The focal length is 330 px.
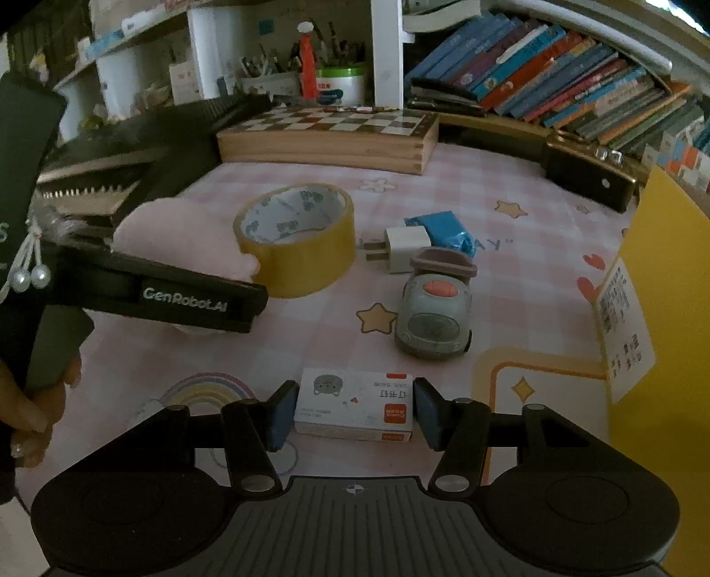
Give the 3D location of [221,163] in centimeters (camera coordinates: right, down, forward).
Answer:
(-19.4, -20.7, 41.8)

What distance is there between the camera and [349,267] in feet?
0.77

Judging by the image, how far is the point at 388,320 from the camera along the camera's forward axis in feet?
0.66

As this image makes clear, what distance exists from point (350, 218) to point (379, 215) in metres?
0.08

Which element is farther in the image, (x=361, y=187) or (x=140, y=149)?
(x=140, y=149)

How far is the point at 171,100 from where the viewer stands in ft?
2.11

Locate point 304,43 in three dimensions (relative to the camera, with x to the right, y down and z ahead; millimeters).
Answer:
(-83, -415, 397)

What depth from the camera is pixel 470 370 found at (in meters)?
0.17

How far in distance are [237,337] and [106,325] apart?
0.12m

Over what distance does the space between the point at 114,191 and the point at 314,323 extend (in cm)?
41.0

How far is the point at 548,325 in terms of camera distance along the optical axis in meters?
0.19

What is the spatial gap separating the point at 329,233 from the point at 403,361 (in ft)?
0.29

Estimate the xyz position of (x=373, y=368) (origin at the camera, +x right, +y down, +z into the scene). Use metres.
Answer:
(0.009, 0.033, 0.177)

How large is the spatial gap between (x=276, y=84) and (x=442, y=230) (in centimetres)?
58.3

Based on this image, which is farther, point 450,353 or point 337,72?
point 337,72

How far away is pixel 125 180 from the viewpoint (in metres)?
0.39

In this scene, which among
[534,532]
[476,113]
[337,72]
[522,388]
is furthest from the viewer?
[337,72]

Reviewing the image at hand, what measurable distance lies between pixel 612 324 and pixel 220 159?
48.9 centimetres

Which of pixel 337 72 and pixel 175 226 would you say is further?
pixel 337 72

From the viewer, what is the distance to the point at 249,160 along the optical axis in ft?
1.31

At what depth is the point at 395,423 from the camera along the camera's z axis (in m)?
0.14

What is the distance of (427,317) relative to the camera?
0.16 metres

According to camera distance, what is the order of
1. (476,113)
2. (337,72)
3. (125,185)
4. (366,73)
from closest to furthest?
1. (125,185)
2. (476,113)
3. (337,72)
4. (366,73)
